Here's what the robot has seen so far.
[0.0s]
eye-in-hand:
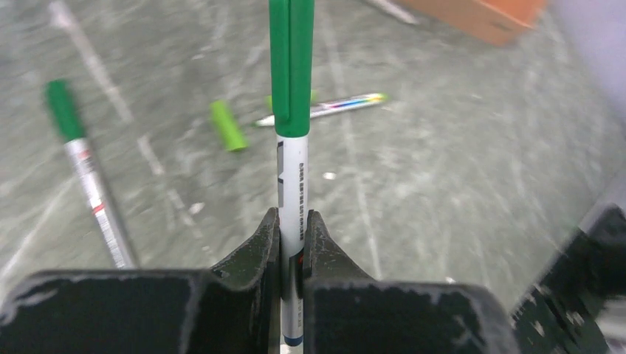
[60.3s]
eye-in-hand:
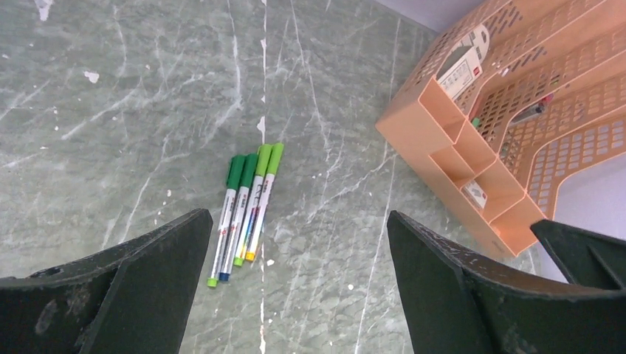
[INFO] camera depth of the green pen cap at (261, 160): 369 millimeters
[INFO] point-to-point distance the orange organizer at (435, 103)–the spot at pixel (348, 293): 302 millimeters
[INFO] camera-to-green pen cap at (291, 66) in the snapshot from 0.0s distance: 87 millimeters
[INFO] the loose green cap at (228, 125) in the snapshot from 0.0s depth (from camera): 244 millimeters
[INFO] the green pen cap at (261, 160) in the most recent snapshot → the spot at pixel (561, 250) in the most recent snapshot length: 288 millimeters
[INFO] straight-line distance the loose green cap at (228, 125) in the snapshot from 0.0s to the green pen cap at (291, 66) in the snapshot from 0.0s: 168 millimeters
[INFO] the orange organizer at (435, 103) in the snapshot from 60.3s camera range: 475 millimeters
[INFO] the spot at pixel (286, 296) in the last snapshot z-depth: 352 millimeters
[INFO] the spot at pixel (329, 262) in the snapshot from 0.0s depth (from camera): 84 millimeters
